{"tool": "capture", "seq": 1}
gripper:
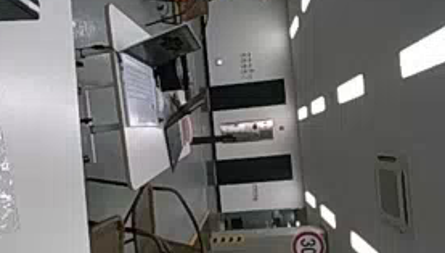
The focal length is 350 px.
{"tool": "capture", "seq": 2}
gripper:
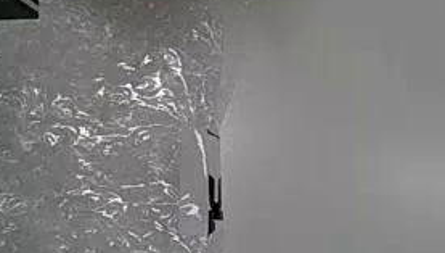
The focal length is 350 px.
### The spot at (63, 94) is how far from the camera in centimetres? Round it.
18

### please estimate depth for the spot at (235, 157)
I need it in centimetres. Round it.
23

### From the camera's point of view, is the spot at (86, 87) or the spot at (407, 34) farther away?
spot at (407, 34)

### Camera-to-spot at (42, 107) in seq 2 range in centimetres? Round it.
17

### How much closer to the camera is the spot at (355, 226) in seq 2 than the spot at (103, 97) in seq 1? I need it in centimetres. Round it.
237

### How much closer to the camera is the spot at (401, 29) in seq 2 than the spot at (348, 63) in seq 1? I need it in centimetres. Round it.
484

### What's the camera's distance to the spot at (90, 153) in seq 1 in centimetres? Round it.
219

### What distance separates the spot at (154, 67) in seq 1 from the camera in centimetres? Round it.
147

